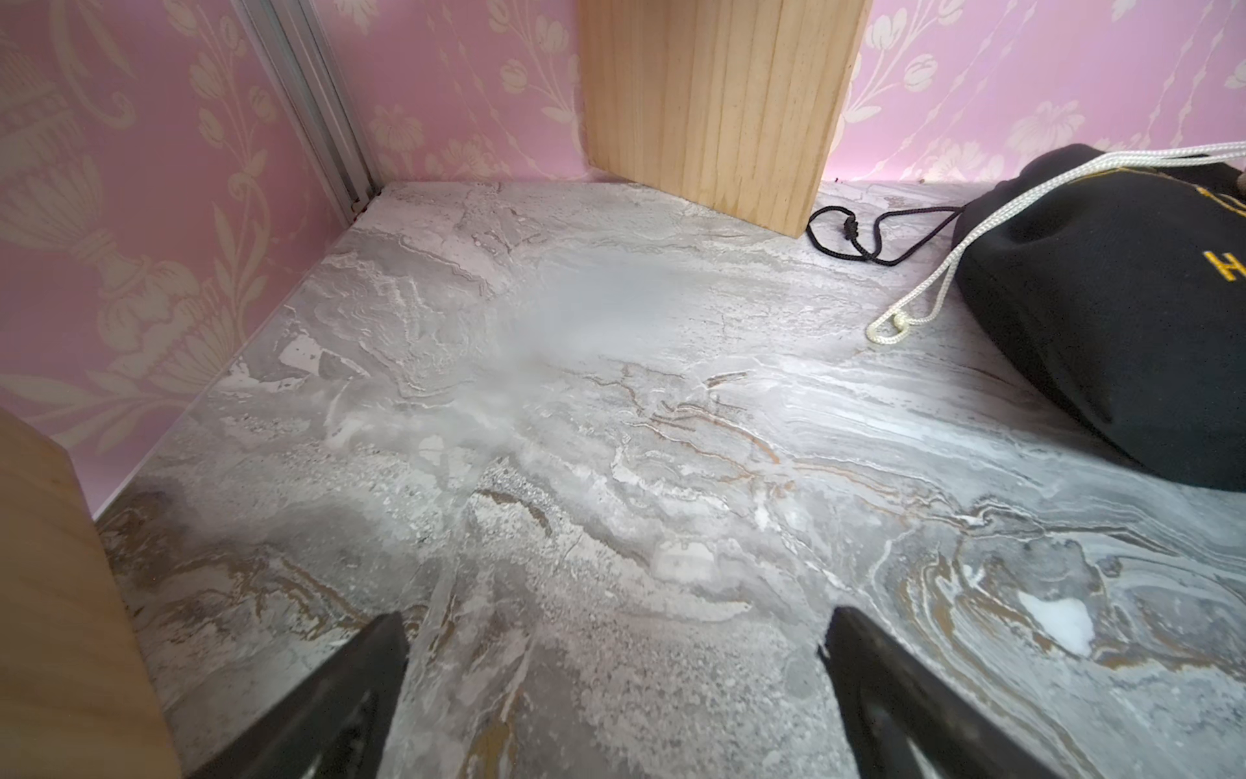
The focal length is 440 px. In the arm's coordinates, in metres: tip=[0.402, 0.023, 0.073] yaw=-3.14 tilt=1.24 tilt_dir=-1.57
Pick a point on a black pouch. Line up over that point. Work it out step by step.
Black pouch: pixel (1113, 324)
Spot straight below the gripper: (620, 696)
Error right in the picture ≈ 0.170 m
Error up in the picture ≈ 0.087 m
Picture right, in the arm's axes = (cos(yaw), sin(yaw)) = (cos(-3.14), sin(-3.14)) = (-1.000, -0.002)
Picture up, in the arm's axes = (-sin(yaw), cos(yaw)) = (0.002, -1.000)
Move = error right × picture right + error up × picture up = 0.170 × (-1.000, -0.002) + 0.087 × (0.002, -1.000) = (-0.170, -0.087) m
New position = tip + move = (0.402, 0.023) + (-0.170, -0.087) = (0.232, -0.064) m
Length of the move = √((-0.170)² + (-0.087)²) = 0.191 m
Already lined up (within 0.02 m)? 0.191 ≥ 0.02, so no
